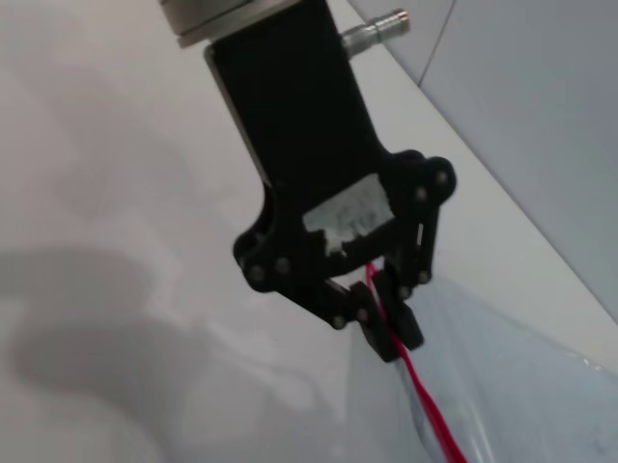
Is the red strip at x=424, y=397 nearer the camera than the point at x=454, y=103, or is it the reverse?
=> the red strip at x=424, y=397
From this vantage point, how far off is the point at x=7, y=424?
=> around 12.0 inches
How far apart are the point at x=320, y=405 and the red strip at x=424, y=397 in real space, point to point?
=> around 2.7 inches
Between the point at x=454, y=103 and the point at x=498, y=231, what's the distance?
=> around 6.7 inches
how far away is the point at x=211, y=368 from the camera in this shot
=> around 13.8 inches
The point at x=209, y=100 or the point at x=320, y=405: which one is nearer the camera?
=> the point at x=320, y=405
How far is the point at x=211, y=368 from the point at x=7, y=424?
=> around 4.3 inches
